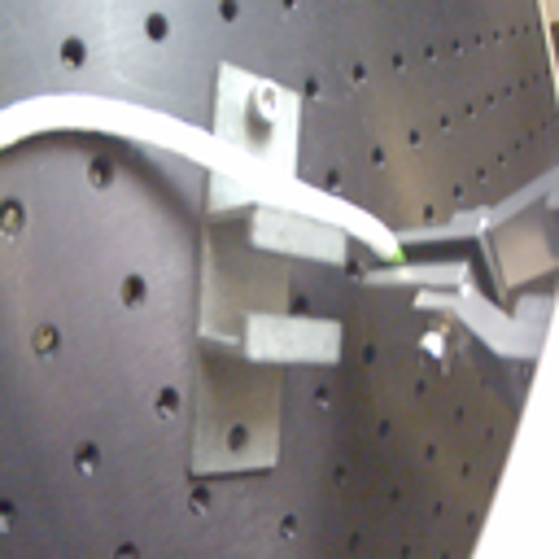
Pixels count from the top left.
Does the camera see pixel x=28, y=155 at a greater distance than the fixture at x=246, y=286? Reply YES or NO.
NO
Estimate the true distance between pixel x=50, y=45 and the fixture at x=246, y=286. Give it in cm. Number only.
7.3
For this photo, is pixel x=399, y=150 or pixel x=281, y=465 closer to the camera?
pixel x=281, y=465
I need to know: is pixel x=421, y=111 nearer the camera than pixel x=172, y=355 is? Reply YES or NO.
NO
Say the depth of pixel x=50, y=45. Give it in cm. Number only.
9.9
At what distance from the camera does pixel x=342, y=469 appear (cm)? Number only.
16.0
